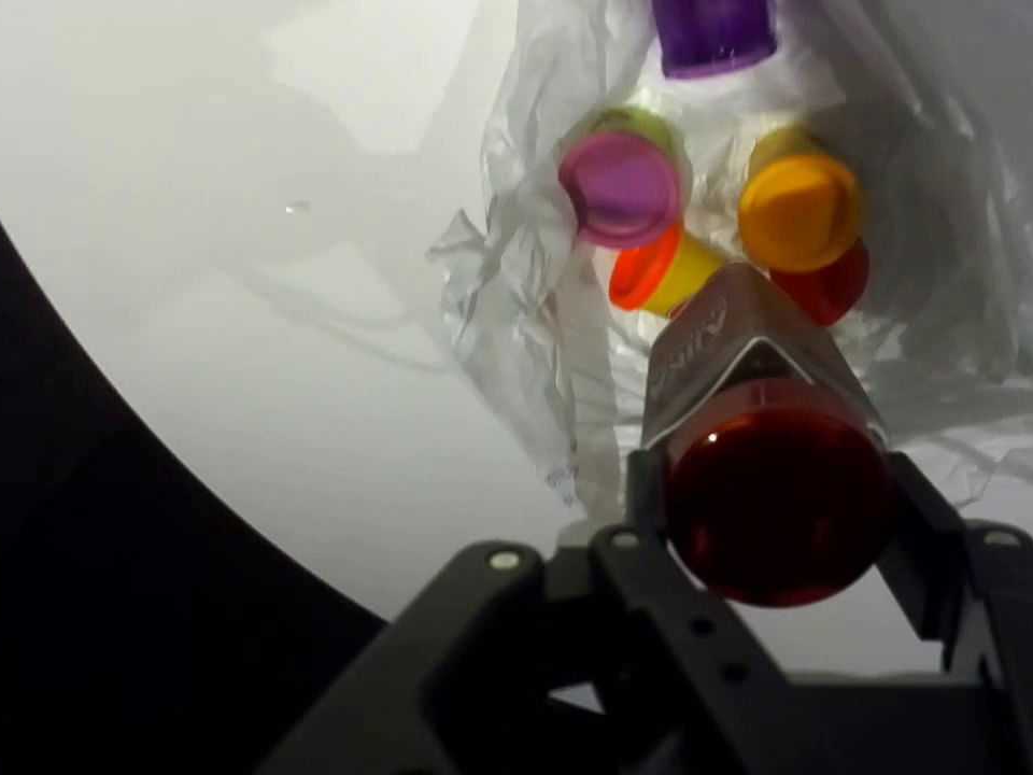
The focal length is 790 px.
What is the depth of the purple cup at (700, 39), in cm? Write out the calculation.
True size ≈ 4.3 cm
Edge pixels: (660, 39), (775, 39)
Apparent size = 775 - 660 = 115 px
Distance = focal length * true size / apparent size = 790 * 4.3 / 115 = 29.5 cm
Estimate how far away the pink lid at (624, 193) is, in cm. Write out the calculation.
True size ≈ 4.8 cm
Edge pixels: (601, 132), (644, 244)
Apparent size = sqrt((644 - 601)^2 + (244 - 132)^2) = 120 px
Distance = focal length * true size / apparent size = 790 * 4.8 / 120 = 31.6 cm
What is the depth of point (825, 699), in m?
0.093
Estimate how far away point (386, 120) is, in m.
0.371
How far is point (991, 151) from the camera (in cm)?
34.7
